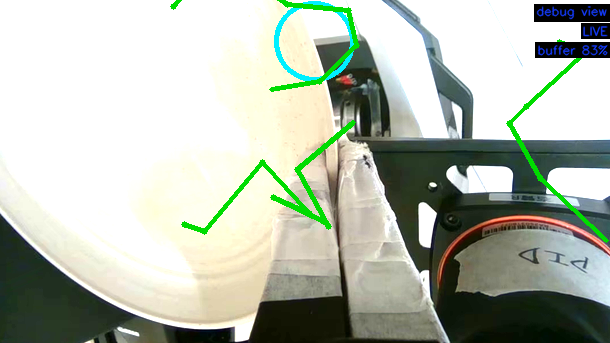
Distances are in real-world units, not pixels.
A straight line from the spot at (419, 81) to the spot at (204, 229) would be 555 millimetres long.
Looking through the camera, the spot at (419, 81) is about 653 millimetres away.
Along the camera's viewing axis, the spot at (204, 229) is 200 millimetres out.
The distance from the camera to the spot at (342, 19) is 643 millimetres.
